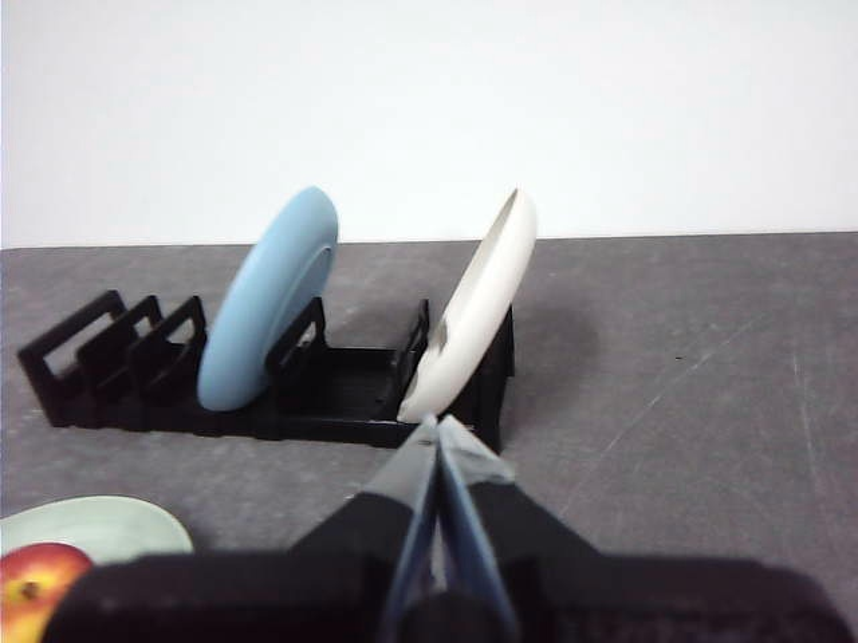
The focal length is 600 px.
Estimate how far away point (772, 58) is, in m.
0.681
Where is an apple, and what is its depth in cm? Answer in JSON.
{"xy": [36, 572], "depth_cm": 30.7}
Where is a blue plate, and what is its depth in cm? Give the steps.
Position in the image: (284, 271)
Opposite edges: (205, 407), (328, 198)
Span in pixels = sqrt((328 - 205)**2 + (407 - 198)**2) = 243 px
Physical span ~ 17.9 cm
Depth = focal length * physical span / span in pixels = 600 * 17.9 / 243 = 44.2 cm
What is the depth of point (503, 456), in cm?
44.7
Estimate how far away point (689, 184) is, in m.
0.756
